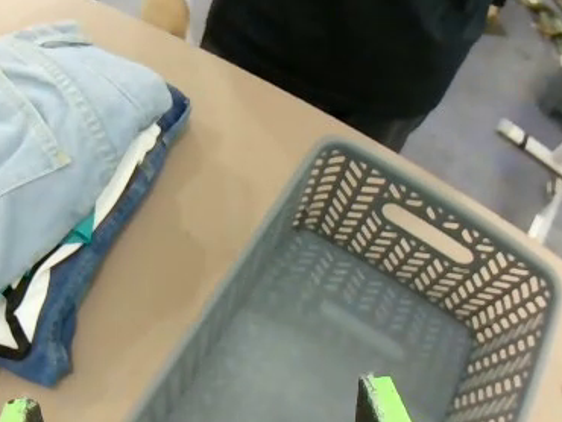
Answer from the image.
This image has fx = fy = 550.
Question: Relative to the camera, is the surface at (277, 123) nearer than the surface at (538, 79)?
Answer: Yes.

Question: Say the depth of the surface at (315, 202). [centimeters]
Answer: Around 46.4 centimeters.

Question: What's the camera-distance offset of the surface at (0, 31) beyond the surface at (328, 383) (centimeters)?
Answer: Around 12.6 centimeters.

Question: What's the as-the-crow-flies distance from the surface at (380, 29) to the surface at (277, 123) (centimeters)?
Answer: Around 16.9 centimeters.

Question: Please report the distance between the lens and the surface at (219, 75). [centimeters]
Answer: Around 58.3 centimeters.

